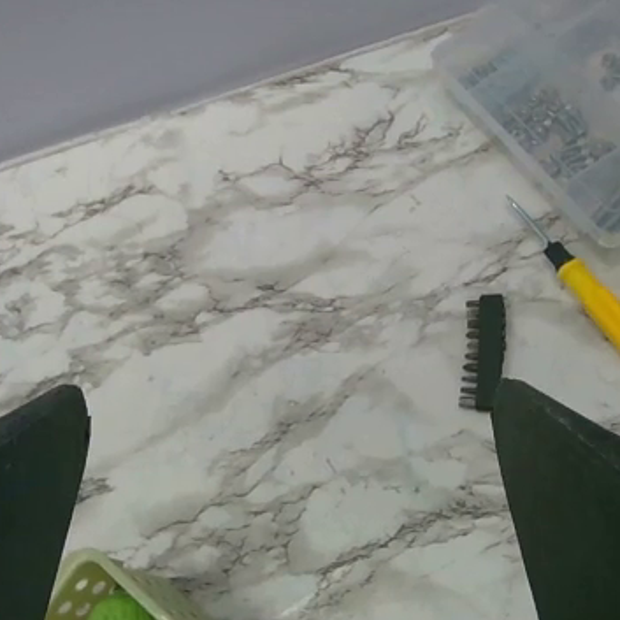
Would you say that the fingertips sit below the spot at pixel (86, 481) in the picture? no
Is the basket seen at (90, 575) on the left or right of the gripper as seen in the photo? left
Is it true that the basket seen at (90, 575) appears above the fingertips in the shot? no
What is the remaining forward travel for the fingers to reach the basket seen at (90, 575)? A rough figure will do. 5 cm
